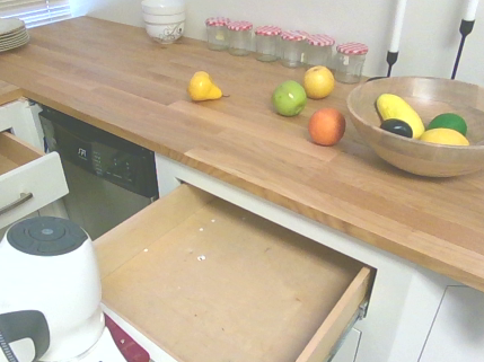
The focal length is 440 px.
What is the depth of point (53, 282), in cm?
39.2
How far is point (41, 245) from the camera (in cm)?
38.9
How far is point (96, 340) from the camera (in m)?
0.462
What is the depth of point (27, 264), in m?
0.380
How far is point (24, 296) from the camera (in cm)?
38.3
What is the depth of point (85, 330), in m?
0.444
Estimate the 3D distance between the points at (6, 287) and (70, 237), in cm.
6.7
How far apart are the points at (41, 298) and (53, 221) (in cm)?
7.3
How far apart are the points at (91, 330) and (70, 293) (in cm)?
7.0
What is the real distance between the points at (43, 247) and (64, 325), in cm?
8.5
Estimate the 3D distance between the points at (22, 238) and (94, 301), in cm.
9.8
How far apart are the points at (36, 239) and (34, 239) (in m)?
0.002
